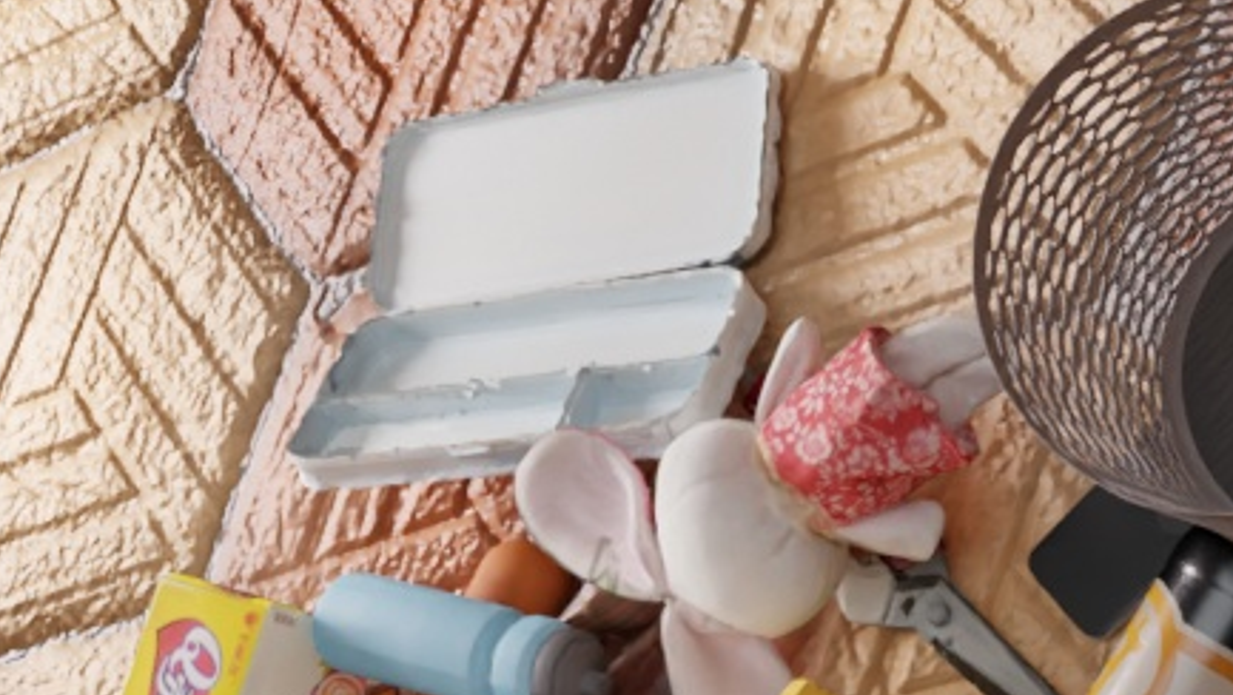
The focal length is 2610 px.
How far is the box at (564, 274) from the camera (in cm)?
107.4
